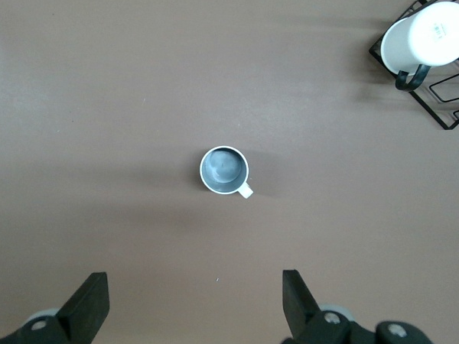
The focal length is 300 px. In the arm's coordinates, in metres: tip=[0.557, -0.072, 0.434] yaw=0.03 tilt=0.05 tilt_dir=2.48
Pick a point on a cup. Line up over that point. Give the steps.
Cup: pixel (223, 170)
Going straight down, the gripper lands at: (216, 179)
Error right in the picture: about 0.015 m
Error up in the picture: about 0.018 m
Picture right, in the arm's axes = (cos(yaw), sin(yaw)) = (cos(0.03), sin(0.03)) = (1.000, 0.030)
Picture up, in the arm's axes = (-sin(yaw), cos(yaw)) = (-0.030, 1.000)
Move = error right * picture right + error up * picture up = 0.015 * (1.000, 0.030) + 0.018 * (-0.030, 1.000) = (0.014, 0.018) m
Goal = tip + move = (0.557, -0.072) + (0.014, 0.018) = (0.571, -0.054) m
Length of the move = sqrt(0.014^2 + 0.018^2) = 0.023 m
Lined up to begin with (within 0.02 m)? 0.023 >= 0.02, so no
